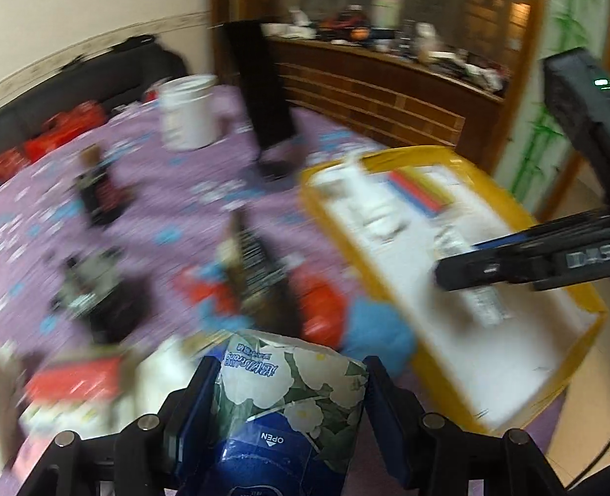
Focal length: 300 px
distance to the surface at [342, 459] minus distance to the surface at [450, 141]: -786 mm
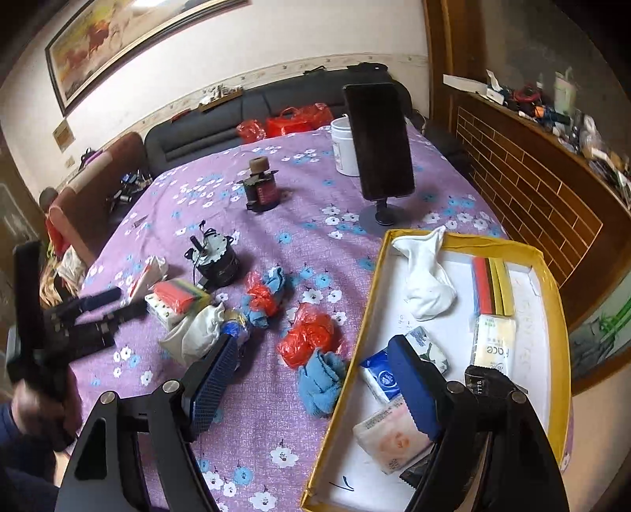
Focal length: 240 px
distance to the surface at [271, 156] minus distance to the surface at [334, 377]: 392 mm
